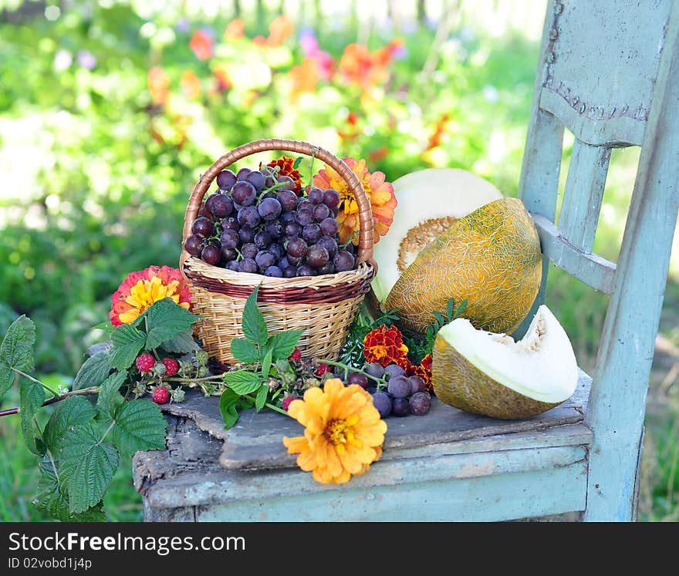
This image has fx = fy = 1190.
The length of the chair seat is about 382mm.
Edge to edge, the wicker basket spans 177mm.
